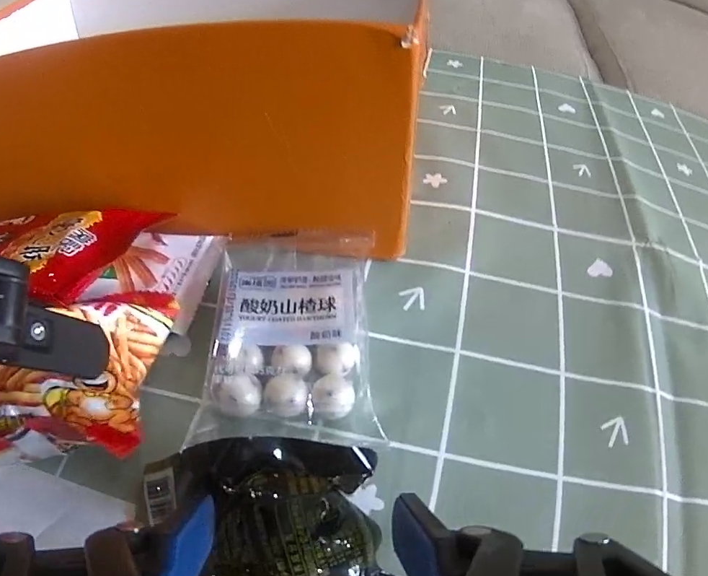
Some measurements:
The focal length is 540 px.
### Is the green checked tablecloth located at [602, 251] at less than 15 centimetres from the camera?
no

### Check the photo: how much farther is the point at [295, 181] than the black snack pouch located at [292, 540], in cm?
10.9 centimetres

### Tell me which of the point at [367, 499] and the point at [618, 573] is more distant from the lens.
the point at [367, 499]

